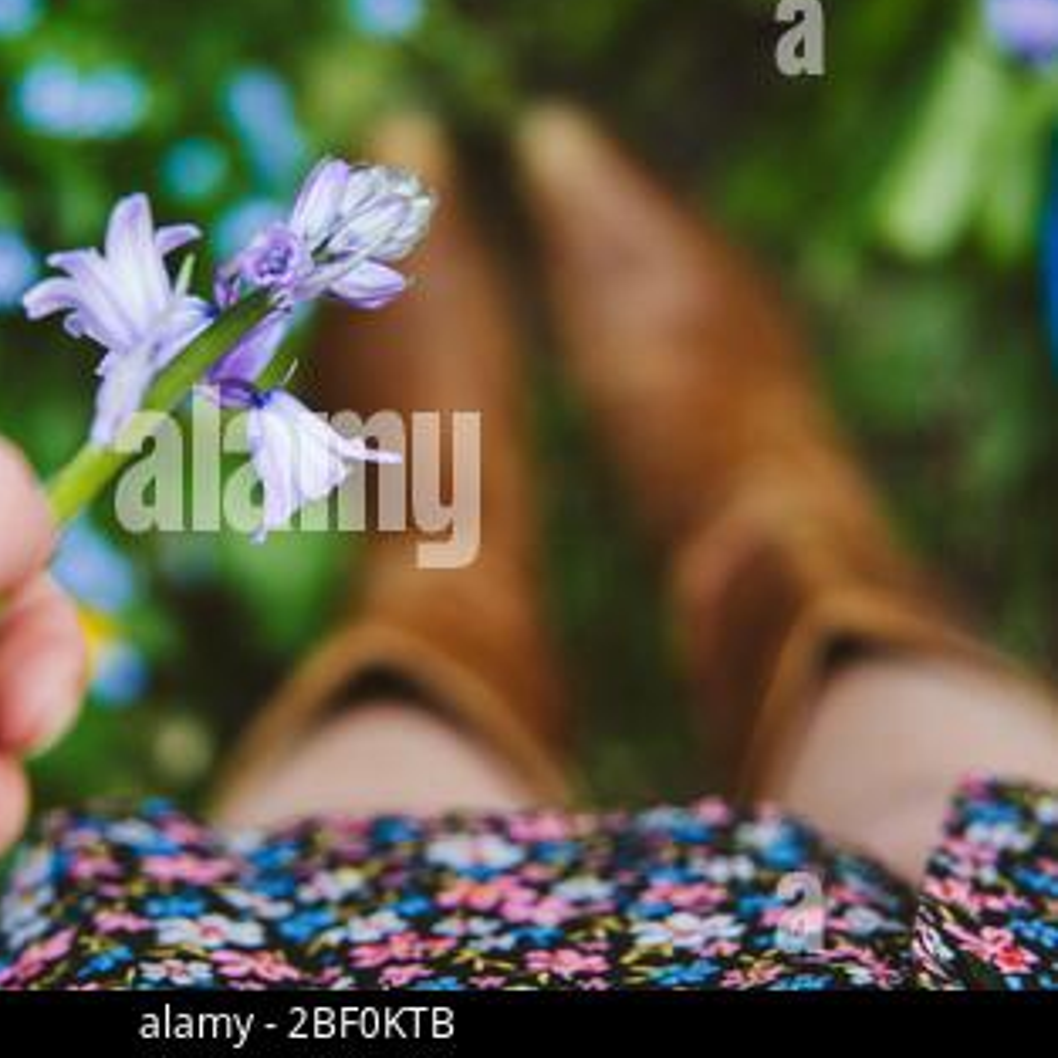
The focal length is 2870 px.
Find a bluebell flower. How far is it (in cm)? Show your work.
Position in the image: (123, 309)
Edge pixels: (109, 441), (130, 197)
Size in pixels = sqrt((130 - 109)**2 + (441 - 197)**2) = 245 px
Real size ~ 2.7 cm
Distance = focal length * real size / size in pixels = 2870 * 2.7 / 245 = 31.6 cm
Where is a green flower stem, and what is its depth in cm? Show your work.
Position in the image: (153, 410)
Edge pixels: (55, 518), (265, 295)
Size in pixels = sqrt((265 - 55)**2 + (518 - 295)**2) = 306 px
Real size ~ 3.4 cm
Distance = focal length * real size / size in pixels = 2870 * 3.4 / 306 = 31.9 cm
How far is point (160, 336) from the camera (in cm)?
31.4
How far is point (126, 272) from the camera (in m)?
0.319
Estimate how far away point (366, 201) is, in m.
0.318
